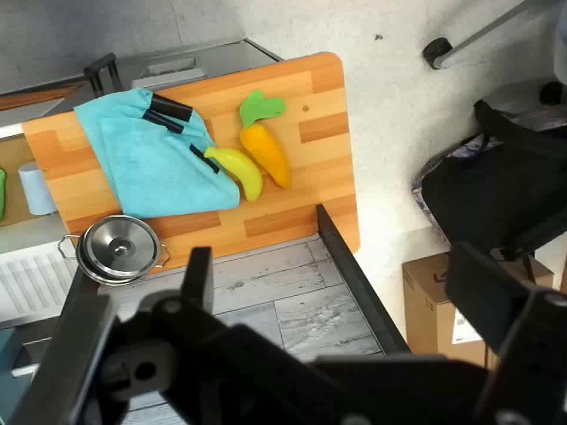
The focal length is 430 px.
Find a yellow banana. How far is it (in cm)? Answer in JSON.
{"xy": [238, 171], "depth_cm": 52.8}
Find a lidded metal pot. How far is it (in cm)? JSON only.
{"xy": [119, 247], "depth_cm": 56.5}
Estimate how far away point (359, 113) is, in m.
1.11
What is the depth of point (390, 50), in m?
1.05
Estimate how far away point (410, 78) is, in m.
1.08
